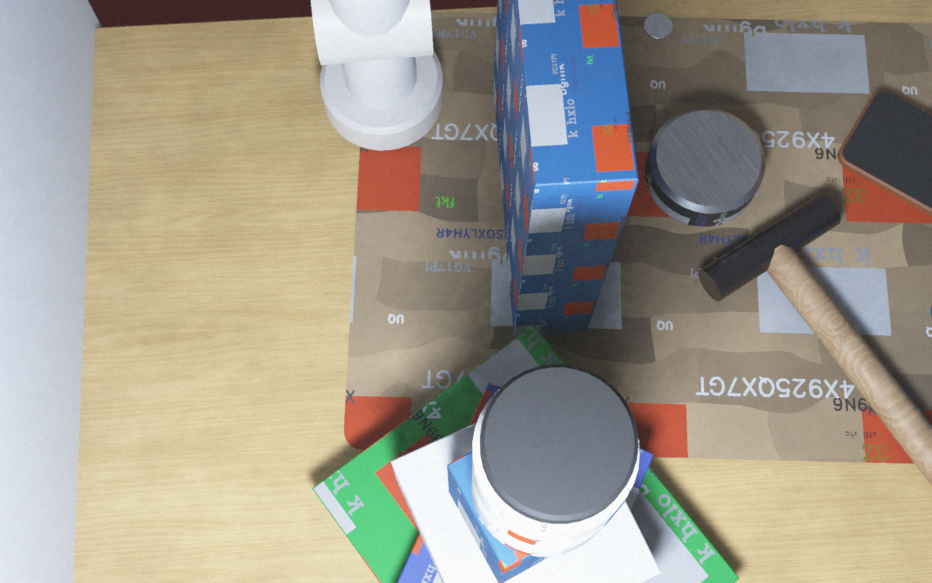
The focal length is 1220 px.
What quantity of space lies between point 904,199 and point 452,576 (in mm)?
462

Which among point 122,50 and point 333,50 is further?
point 122,50

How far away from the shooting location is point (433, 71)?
2.998 feet

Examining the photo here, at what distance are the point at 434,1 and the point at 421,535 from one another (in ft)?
3.558

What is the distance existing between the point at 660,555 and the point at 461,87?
38.8 centimetres

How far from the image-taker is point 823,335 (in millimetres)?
866

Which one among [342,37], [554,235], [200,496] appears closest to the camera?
[554,235]

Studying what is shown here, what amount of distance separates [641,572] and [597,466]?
21.5cm

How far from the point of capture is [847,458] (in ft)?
2.811

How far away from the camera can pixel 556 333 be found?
882mm

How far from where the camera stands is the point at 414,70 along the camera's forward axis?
0.891 metres

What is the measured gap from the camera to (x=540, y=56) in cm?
64.6

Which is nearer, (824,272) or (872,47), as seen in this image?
(824,272)

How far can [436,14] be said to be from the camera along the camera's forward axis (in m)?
0.969

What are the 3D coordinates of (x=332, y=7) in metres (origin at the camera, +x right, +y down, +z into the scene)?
(-0.086, -0.182, 0.779)

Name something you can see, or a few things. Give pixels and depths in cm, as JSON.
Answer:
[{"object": "jar", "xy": [553, 459], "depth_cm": 51.8}, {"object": "coin", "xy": [658, 26], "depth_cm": 96.4}]

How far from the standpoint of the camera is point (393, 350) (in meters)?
0.881

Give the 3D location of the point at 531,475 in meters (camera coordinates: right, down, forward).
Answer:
(0.028, 0.078, 0.516)
